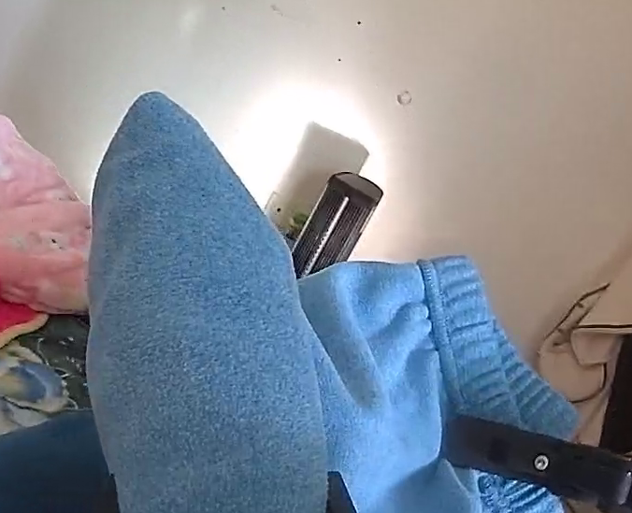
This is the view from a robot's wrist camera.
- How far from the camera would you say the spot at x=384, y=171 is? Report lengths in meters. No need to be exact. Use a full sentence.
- The z-distance from the camera to the spot at x=384, y=171 is 1.82 meters.
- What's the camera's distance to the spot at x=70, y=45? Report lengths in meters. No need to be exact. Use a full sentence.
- The spot at x=70, y=45 is at a depth of 2.03 meters.
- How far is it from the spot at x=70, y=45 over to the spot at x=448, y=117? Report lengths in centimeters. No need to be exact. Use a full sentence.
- The distance separating the spot at x=70, y=45 and the spot at x=448, y=117 is roughly 144 centimeters.
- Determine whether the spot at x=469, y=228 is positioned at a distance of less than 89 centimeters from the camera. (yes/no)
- no
